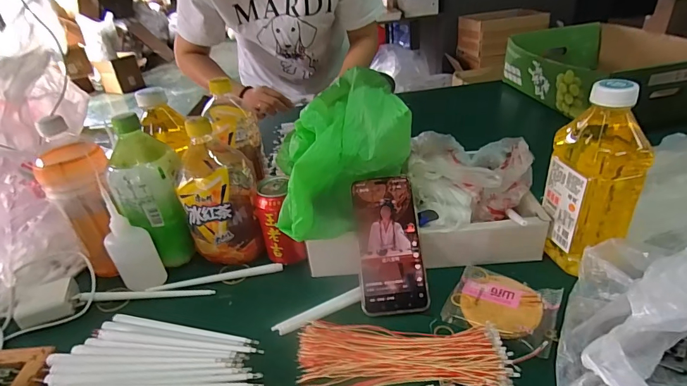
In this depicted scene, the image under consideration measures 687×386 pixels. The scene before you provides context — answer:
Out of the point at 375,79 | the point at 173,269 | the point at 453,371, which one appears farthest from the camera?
the point at 173,269

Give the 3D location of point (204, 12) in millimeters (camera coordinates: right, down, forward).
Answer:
(-336, -434, 941)

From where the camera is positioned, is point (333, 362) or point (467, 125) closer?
point (333, 362)

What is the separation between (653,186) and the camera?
51.3 centimetres

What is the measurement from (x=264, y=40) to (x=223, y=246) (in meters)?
0.643

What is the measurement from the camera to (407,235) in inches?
18.54

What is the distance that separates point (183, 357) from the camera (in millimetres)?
420

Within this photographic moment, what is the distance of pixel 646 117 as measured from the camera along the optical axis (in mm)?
834

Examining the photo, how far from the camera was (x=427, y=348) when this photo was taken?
0.393 meters

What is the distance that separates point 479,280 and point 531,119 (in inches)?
30.00

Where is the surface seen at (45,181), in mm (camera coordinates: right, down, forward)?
(-371, -15, 486)

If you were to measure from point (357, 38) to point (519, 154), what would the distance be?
68.1 centimetres

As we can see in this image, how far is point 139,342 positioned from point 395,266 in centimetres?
30.9

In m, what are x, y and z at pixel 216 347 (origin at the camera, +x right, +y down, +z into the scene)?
(-0.141, 0.171, 0.432)

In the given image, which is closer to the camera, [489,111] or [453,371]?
[453,371]

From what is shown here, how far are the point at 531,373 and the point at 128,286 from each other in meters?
0.497

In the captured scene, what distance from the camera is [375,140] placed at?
0.409 m

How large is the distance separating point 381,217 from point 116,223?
33.1 cm

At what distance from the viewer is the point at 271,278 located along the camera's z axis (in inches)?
20.97

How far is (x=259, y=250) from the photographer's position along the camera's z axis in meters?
0.558

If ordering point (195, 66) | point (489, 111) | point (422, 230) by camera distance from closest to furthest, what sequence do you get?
point (422, 230)
point (195, 66)
point (489, 111)

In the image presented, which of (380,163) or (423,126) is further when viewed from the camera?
(423,126)

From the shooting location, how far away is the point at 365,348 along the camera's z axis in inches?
15.87
